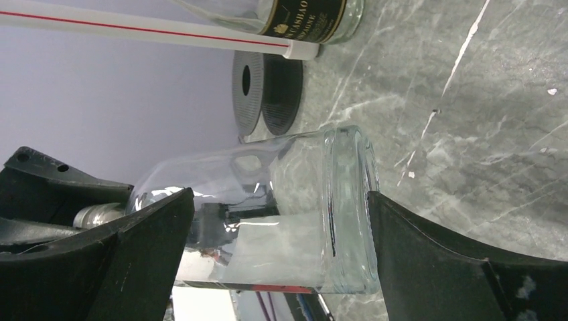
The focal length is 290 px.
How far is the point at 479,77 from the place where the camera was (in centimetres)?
21.3

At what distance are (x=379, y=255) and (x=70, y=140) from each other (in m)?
0.746

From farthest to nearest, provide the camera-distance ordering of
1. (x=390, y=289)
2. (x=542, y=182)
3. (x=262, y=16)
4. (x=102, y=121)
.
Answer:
(x=102, y=121) → (x=262, y=16) → (x=542, y=182) → (x=390, y=289)

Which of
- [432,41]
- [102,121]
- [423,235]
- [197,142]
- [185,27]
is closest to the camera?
[423,235]

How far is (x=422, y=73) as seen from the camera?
10.17 inches

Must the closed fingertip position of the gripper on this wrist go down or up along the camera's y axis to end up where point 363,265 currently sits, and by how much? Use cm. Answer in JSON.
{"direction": "down", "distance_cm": 3.2}

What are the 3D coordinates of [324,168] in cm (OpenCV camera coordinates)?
(1.9, 0.5, 15.4)

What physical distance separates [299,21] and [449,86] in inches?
6.31

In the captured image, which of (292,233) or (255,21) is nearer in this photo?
(292,233)

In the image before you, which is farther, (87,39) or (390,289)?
(87,39)

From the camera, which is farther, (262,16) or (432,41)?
(262,16)

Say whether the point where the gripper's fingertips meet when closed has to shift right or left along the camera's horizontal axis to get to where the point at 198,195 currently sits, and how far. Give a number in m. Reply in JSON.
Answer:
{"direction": "left", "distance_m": 0.049}

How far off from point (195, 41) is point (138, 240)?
303 millimetres

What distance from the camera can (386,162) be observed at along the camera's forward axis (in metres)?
0.303

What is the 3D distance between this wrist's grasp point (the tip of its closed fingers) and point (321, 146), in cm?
3.6

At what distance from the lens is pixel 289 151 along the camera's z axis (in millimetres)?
167

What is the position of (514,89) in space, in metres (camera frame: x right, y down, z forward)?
(0.151, -0.046, 0.192)

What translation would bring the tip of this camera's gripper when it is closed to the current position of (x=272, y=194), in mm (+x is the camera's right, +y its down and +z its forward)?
(-3, 1, 12)

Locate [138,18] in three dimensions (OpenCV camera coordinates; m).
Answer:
(-0.163, -0.152, 0.311)

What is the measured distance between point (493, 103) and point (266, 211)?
0.177m

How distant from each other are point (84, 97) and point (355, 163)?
0.669m

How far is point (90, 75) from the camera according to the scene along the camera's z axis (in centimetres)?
59.3

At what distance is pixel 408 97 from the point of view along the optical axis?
10.74 inches

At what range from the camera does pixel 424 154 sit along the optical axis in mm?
259

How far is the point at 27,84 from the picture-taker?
561 millimetres

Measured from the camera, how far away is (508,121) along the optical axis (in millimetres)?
196

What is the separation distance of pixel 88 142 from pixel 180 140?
202 millimetres
